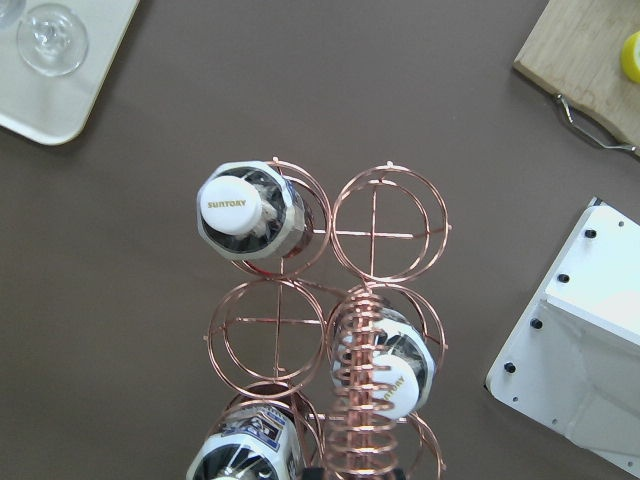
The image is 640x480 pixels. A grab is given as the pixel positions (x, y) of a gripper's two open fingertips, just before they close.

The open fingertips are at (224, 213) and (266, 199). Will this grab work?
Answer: No

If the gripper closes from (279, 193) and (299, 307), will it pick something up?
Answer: No

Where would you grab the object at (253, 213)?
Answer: [[177, 220], [315, 202]]

